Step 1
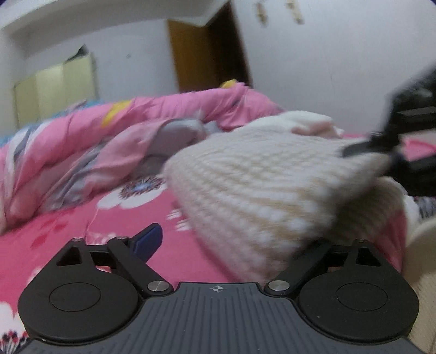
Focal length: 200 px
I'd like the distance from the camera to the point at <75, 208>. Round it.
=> 45 centimeters
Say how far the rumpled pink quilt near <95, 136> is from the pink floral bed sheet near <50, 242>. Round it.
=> 35 centimeters
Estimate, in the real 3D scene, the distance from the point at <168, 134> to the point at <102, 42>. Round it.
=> 266 centimeters
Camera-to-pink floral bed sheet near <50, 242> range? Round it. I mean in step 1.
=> 27 centimeters
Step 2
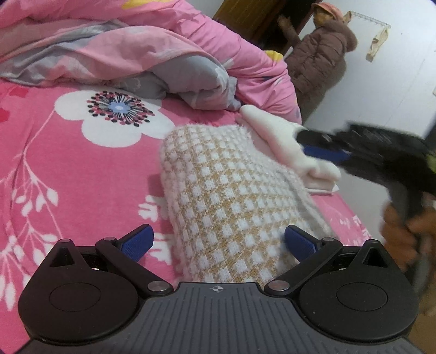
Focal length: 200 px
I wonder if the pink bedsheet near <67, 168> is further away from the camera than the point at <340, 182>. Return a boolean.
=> false
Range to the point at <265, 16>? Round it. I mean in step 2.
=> 204 centimeters
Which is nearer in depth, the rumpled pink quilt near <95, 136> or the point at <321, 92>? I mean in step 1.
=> the rumpled pink quilt near <95, 136>
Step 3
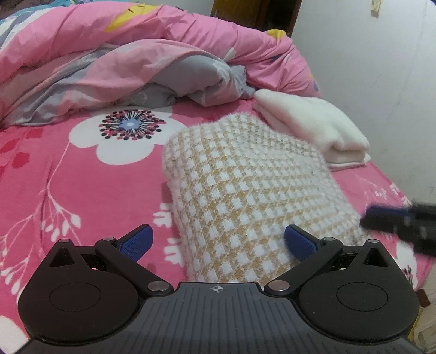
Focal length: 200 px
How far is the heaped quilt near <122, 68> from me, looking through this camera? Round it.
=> 34 centimeters
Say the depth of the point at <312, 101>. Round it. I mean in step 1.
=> 145 centimeters
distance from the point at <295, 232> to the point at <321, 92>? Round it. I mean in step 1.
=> 162 centimeters
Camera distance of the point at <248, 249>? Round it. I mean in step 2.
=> 13 centimeters
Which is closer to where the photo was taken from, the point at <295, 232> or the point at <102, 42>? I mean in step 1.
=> the point at <295, 232>
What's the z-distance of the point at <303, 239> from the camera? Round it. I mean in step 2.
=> 11 centimeters
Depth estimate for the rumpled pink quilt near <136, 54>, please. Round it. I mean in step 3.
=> 34 centimeters
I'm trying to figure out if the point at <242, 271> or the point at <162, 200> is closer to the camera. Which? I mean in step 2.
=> the point at <242, 271>
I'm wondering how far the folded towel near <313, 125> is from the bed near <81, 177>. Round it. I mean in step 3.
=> 42 centimeters
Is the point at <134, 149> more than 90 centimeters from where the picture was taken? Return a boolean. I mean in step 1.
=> false
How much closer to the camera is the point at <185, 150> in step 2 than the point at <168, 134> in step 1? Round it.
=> 36 centimeters
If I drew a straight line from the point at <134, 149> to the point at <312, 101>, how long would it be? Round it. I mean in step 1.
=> 146 centimeters
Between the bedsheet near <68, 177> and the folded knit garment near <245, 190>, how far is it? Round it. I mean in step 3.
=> 25 centimeters
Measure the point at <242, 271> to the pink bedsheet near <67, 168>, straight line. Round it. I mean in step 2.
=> 21 centimeters
